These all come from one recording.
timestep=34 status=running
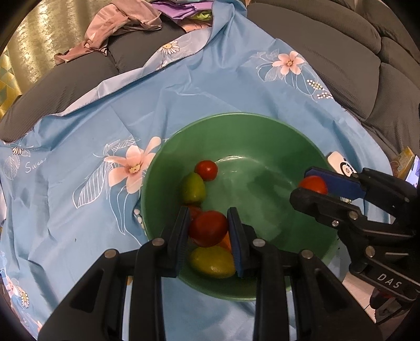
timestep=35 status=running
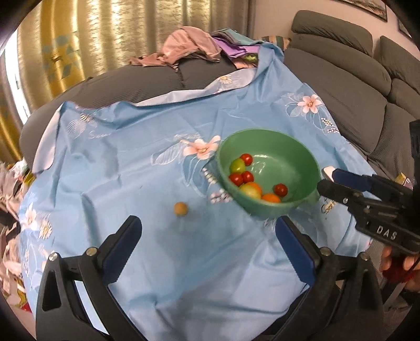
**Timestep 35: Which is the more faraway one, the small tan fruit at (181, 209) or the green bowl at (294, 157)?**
The green bowl

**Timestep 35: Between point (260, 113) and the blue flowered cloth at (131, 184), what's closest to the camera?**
The blue flowered cloth at (131, 184)

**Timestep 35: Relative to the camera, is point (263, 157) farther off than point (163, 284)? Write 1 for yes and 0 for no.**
1

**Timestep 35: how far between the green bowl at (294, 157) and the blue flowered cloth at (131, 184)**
Approx. 376 mm

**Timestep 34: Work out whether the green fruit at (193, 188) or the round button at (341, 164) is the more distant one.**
The round button

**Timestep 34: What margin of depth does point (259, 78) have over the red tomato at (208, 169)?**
Approx. 210 mm

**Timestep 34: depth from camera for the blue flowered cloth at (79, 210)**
Approx. 186 mm

